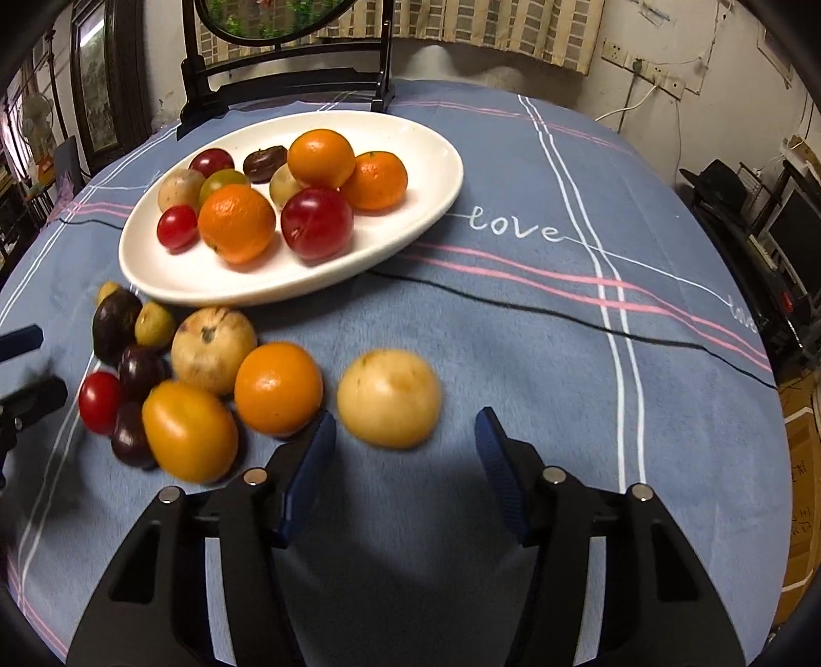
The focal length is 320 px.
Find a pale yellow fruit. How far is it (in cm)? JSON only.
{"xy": [389, 397], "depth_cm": 10.0}
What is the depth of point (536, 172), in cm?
24.5
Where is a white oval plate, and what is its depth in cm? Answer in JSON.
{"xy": [431, 154], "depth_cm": 21.4}
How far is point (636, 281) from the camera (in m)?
0.168
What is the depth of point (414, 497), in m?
0.107
